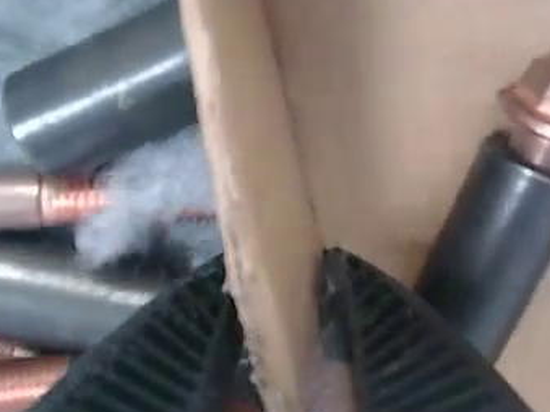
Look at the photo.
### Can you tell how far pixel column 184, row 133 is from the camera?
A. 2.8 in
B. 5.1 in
B

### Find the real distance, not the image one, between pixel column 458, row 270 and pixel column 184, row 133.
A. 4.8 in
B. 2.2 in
B

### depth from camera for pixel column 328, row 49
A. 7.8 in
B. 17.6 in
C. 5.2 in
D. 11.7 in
C

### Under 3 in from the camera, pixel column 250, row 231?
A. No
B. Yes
A

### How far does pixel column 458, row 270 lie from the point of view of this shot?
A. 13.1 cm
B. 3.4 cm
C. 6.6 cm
A

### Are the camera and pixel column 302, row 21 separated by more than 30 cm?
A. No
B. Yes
A

